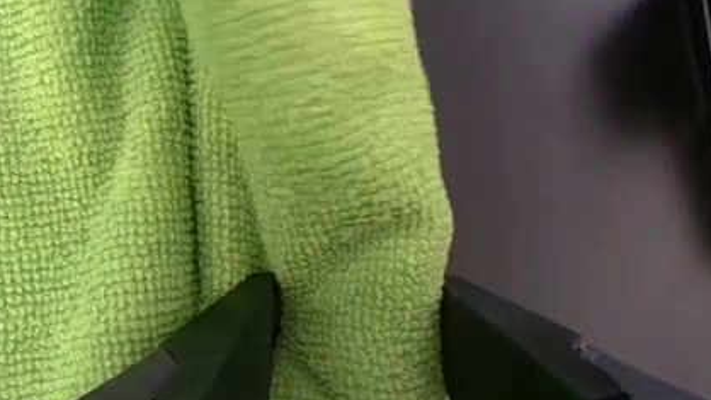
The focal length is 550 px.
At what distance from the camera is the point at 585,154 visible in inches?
5.46

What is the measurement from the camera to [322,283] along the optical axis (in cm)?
9.3

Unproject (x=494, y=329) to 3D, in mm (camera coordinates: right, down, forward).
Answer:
(20, 19, 81)

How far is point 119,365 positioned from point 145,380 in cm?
3.1

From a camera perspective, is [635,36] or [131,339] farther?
[635,36]

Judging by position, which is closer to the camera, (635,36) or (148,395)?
(148,395)

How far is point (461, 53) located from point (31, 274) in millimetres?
101

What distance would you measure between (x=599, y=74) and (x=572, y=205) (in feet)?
0.111

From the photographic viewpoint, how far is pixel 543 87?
0.136 meters

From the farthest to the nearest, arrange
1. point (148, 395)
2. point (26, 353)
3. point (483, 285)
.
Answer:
point (483, 285) > point (26, 353) > point (148, 395)

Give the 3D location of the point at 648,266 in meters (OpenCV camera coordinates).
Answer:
(0.071, 0.016, 0.142)

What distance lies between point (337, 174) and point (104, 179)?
4.4 centimetres

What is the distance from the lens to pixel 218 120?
99 mm

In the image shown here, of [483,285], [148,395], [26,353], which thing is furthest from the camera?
[483,285]

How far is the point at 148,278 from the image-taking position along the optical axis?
9.3 centimetres

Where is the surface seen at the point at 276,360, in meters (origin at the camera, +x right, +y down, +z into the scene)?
(-0.014, 0.029, 0.097)

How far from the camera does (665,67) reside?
0.149 m

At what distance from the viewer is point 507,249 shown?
129mm

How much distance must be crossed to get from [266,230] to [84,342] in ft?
0.122

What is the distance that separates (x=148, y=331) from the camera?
92 millimetres

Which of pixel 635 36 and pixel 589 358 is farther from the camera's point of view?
pixel 635 36

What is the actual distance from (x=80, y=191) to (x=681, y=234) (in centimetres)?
14.1

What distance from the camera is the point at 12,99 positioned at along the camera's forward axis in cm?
9.4
